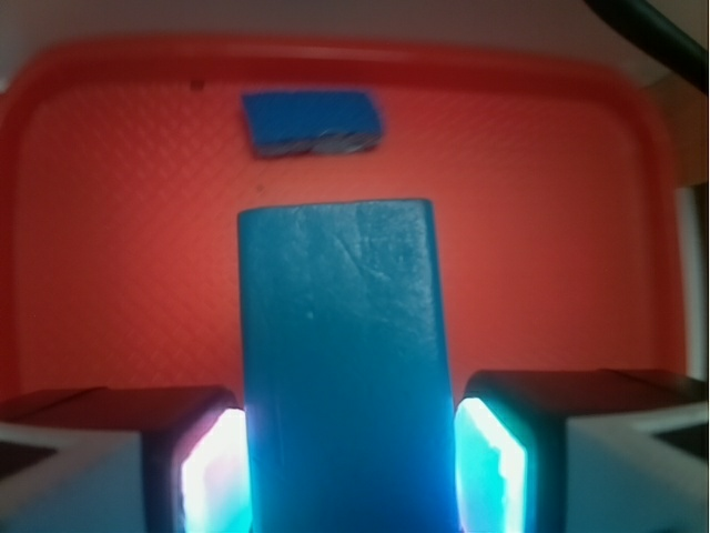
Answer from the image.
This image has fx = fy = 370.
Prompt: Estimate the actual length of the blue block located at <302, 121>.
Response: Based on the photo, the length of the blue block located at <302, 121> is estimated at 2.6 inches.

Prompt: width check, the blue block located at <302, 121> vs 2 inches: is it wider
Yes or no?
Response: no

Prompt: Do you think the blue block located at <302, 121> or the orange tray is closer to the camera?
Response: Of the blue block located at <302, 121> and the orange tray, the shallower in depth is the blue block.

